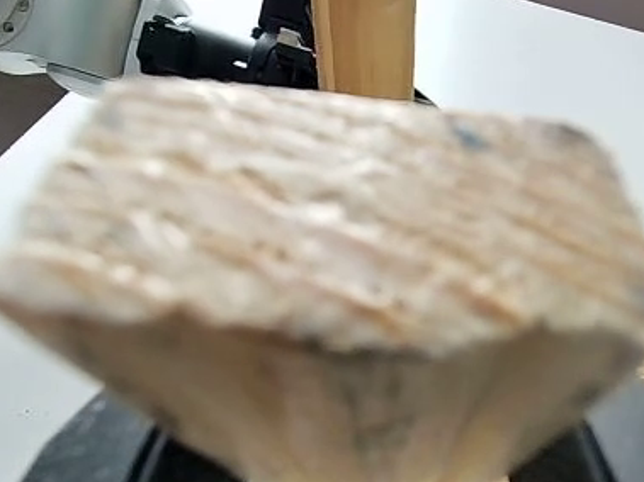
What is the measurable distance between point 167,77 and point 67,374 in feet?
0.50

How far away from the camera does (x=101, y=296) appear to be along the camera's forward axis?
1.73 inches

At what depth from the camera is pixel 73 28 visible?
0.27 metres

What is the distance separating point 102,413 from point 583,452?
0.06 m

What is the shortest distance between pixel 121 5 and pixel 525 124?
10.12 inches

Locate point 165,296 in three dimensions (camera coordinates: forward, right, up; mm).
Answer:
(44, -13, -5)

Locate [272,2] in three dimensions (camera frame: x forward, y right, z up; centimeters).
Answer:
(25.8, -2.2, 11.4)

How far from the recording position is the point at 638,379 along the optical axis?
6.5cm

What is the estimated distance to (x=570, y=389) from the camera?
51 mm

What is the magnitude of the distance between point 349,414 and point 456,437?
16 millimetres

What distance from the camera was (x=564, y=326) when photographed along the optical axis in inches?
1.63

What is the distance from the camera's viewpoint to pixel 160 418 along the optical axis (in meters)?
0.06

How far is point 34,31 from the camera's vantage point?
271 millimetres

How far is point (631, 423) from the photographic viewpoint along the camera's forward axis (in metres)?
0.06

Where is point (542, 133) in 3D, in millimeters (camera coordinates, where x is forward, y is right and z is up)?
(54, 24, 12)

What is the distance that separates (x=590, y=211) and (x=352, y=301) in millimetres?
25

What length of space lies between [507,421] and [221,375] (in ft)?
0.11

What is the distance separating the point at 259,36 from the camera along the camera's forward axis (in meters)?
0.27
